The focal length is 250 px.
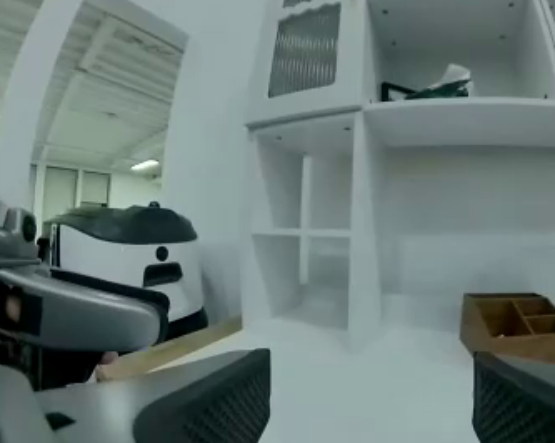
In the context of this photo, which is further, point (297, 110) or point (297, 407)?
point (297, 110)

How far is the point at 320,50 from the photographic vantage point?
0.522 meters

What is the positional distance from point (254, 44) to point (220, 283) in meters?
1.155

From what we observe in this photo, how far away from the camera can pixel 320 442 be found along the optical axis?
0.790 feet

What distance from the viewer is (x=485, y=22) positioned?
15.74 inches

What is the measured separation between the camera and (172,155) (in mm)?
1539

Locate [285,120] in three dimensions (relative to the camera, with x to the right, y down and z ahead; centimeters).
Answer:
(1.1, -23.0, 57.1)

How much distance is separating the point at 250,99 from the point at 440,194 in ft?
1.856

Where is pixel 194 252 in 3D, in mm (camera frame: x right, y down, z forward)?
(-341, 122, 1065)

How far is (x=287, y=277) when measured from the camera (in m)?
0.740

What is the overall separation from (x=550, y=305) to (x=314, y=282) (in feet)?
2.228

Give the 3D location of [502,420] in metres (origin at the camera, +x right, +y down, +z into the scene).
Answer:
(0.062, 0.062, 0.043)

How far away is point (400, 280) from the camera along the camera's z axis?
2.139 feet

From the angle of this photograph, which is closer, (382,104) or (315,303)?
(382,104)

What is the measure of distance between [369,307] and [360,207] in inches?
8.93

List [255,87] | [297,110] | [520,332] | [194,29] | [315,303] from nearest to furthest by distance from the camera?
[520,332] → [297,110] → [255,87] → [315,303] → [194,29]

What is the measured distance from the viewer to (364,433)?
0.241 m

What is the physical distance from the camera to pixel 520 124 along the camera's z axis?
345 millimetres

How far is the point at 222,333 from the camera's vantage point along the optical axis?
0.782 metres

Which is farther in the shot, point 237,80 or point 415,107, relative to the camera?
point 237,80

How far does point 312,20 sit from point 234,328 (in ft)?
3.002

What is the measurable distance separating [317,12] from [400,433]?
852 mm

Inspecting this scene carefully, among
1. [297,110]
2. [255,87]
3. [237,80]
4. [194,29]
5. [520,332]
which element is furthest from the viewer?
[194,29]
